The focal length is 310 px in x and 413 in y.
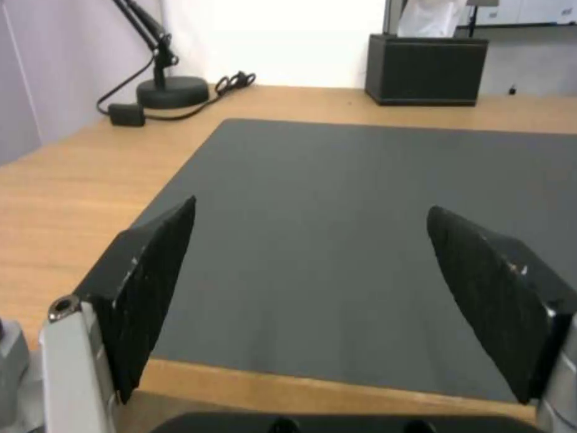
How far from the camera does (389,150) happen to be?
0.418 m

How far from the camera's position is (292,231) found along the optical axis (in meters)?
0.272

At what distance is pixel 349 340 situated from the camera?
0.614 ft

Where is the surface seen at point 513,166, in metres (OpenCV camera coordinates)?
(0.277, -0.046, 0.374)

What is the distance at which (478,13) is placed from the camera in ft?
8.541

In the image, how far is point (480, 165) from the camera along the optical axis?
379 mm

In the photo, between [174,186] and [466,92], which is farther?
[466,92]

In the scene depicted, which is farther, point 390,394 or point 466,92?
point 466,92

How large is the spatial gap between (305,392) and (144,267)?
114mm

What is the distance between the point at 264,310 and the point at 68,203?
0.784 ft

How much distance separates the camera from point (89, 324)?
0.072 m

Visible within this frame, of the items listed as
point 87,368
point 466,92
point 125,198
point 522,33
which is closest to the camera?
point 87,368

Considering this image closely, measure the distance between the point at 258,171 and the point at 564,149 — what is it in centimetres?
41.8

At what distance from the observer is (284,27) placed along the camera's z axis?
28.86 inches

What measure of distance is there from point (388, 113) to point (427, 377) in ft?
1.535

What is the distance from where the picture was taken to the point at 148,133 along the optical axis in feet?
1.554

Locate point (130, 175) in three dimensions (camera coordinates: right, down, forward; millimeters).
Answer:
(-186, -36, 357)

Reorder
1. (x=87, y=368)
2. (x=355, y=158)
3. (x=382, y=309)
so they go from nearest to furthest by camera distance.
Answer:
1. (x=87, y=368)
2. (x=382, y=309)
3. (x=355, y=158)

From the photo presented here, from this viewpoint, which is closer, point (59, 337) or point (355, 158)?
point (59, 337)

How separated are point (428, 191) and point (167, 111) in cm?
46.9

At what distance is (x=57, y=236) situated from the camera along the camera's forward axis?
10.35 inches

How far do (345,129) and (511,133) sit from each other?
257 mm

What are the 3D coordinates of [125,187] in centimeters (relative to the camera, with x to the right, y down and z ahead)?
(-18.0, -2.4, 33.5)
